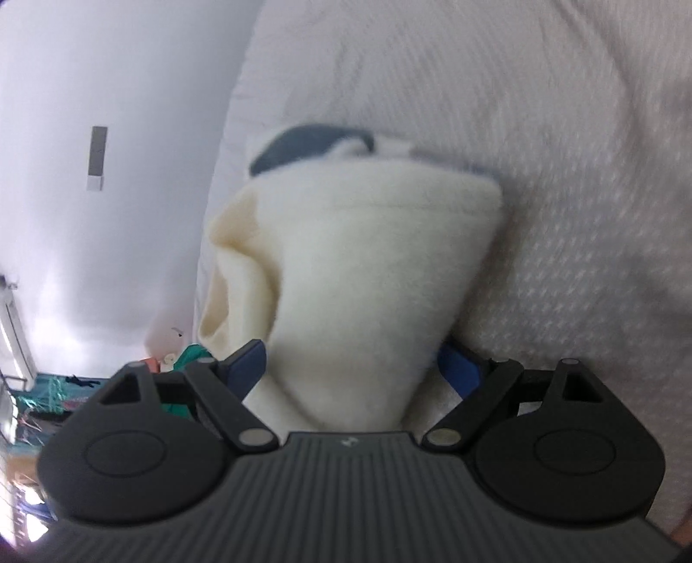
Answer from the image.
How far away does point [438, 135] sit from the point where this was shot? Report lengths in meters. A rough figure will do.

approximately 0.15 meters

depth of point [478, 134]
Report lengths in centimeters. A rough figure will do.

approximately 13 centimeters

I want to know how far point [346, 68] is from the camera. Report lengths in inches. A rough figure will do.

approximately 8 inches

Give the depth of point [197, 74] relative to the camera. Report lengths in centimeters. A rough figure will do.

approximately 120 centimeters

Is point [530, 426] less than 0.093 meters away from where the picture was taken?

yes

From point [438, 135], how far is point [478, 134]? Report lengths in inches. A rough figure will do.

approximately 1 inch

